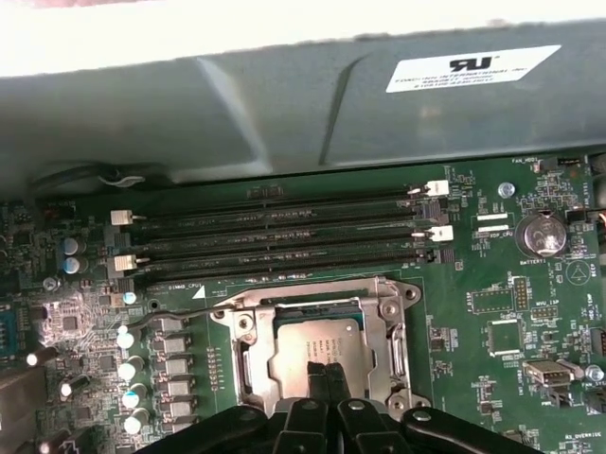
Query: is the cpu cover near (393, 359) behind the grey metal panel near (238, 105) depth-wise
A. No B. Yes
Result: B
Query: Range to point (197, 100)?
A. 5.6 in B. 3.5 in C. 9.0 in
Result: B
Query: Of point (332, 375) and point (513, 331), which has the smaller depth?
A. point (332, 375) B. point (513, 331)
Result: A
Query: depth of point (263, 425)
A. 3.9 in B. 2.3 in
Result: A
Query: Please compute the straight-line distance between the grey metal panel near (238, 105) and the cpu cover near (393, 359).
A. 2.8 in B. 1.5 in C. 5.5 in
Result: C
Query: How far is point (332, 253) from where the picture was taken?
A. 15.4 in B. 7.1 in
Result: B
